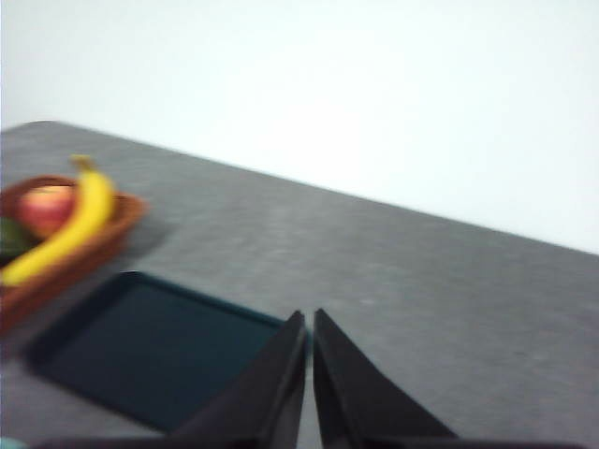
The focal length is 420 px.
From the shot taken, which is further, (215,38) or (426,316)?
(215,38)

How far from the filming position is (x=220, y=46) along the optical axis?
73.0 cm

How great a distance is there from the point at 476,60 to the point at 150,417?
0.60 metres

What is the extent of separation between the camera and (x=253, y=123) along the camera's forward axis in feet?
2.55

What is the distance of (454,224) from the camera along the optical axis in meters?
0.72

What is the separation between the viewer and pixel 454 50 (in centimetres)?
61.0

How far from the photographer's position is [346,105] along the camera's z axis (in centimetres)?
70.0

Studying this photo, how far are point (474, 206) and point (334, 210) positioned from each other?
0.764 feet

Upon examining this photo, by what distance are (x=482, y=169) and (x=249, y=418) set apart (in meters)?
0.68

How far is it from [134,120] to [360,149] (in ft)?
1.57

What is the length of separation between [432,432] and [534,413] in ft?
1.46

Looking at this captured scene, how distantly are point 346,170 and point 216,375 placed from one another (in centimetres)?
44.3

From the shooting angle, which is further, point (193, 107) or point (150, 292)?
point (193, 107)

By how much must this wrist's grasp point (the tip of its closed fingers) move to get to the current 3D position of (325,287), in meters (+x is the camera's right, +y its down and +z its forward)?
(0.023, 0.056, 0.438)

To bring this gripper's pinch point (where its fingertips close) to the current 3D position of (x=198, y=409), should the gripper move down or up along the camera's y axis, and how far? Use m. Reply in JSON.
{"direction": "down", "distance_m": 0.145}

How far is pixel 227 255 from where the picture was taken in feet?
1.98

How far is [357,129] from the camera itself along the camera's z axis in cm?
71.3

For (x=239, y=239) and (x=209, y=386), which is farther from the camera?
(x=239, y=239)

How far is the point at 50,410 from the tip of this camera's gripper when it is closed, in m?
0.38

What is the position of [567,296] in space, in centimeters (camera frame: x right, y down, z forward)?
(36.2, 10.1, 58.9)

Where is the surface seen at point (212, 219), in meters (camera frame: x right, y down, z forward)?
(-0.151, -0.007, 0.678)

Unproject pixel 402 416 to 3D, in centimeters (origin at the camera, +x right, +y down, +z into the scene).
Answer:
(1.6, 3.2, 7.1)

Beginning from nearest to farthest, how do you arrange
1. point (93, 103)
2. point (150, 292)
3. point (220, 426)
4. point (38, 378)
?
point (220, 426), point (38, 378), point (150, 292), point (93, 103)

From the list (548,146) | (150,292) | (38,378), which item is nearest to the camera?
(38,378)

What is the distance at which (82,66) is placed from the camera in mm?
857

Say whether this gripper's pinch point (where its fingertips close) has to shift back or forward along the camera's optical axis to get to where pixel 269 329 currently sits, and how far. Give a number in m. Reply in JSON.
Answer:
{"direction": "forward", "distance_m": 0.365}

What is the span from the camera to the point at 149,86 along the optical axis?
821 millimetres
